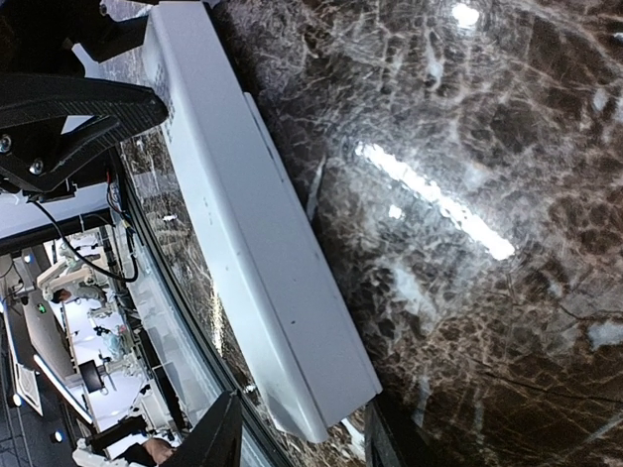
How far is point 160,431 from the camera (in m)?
0.848

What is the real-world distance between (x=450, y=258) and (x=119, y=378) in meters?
3.658

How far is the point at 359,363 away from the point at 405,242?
0.036m

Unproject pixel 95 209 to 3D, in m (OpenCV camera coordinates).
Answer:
(-0.508, -0.057, 0.689)

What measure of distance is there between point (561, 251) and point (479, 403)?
4.1cm

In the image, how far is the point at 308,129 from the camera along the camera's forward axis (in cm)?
8.7

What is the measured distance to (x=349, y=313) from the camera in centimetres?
9.4

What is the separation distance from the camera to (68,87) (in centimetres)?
8.0

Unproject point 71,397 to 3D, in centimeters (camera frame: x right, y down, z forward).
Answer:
(-292.2, 200.8, 310.7)

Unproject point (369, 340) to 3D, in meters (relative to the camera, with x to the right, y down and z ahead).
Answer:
(0.016, 0.030, 0.090)

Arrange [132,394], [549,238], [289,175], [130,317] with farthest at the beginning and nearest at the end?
[130,317]
[132,394]
[289,175]
[549,238]

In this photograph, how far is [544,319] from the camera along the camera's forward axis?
50 mm

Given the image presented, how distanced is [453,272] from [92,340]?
3.976 meters

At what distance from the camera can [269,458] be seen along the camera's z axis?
21.6 centimetres

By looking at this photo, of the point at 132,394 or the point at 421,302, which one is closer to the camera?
the point at 421,302

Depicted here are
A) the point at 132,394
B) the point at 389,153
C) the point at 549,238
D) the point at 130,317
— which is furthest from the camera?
the point at 130,317

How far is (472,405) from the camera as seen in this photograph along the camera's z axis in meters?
0.066

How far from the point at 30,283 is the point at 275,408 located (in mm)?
991

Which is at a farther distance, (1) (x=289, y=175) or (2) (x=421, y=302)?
(1) (x=289, y=175)

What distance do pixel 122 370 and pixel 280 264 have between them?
3.511m

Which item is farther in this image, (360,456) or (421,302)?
(360,456)

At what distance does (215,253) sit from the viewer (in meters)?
0.094

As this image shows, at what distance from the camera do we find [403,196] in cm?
6.9
